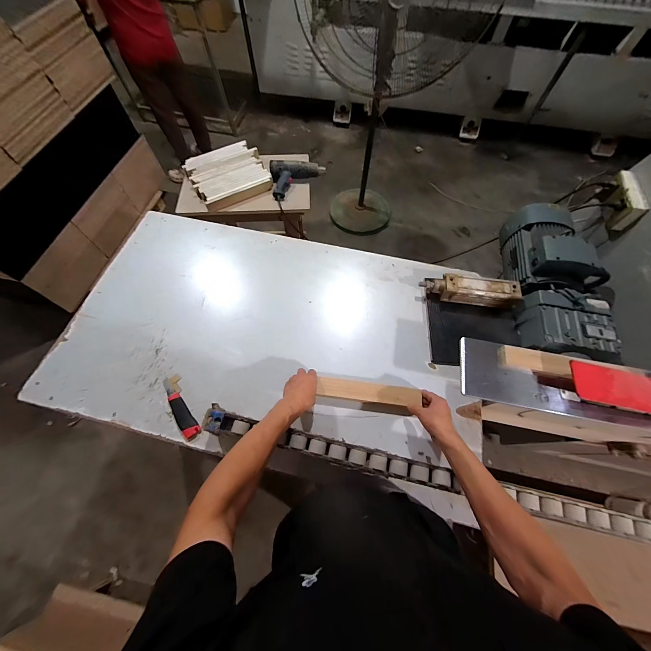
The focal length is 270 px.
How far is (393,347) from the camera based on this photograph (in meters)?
0.779

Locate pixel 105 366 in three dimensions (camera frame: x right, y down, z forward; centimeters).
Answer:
(-60.8, 11.3, 75.6)

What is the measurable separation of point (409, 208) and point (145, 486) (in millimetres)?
2575

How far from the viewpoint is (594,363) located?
0.571 meters

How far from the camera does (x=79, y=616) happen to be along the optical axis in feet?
3.239

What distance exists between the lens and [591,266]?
763 millimetres

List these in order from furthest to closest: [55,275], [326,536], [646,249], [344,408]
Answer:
[55,275] → [646,249] → [344,408] → [326,536]

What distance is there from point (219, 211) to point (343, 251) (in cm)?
65.2

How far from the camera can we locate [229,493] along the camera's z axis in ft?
1.260

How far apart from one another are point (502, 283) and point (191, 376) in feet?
2.977

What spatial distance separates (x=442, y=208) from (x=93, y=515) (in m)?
2.815

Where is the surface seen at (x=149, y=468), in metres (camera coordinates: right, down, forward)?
(-0.971, 0.790, 1.505)

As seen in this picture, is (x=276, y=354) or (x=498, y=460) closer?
(x=276, y=354)

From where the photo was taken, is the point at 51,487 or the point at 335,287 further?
the point at 51,487

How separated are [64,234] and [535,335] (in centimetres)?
213.1

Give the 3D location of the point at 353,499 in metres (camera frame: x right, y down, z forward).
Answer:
(0.050, 0.315, 0.494)

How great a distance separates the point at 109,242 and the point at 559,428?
2.399 m

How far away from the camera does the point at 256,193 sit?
4.105 feet

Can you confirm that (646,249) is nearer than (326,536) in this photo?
No

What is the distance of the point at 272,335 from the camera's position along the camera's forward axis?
79.1cm

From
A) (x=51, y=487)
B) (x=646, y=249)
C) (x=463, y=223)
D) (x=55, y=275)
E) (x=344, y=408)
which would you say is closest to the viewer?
(x=344, y=408)

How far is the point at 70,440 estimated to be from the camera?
4.540 feet

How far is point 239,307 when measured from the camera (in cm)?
81.7
